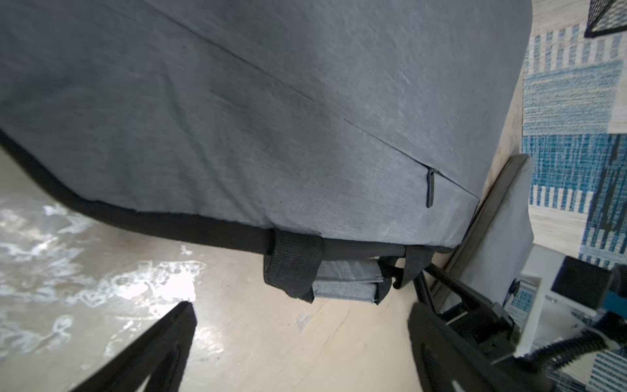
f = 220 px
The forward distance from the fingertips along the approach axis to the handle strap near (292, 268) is 0.033 m.
